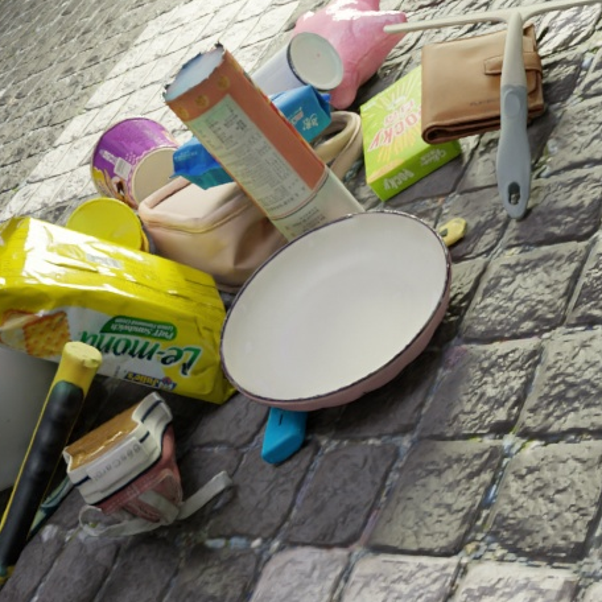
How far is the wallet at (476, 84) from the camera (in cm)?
105.6
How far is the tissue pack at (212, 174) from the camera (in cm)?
111.4
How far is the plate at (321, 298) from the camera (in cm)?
91.9
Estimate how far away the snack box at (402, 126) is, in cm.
112.1
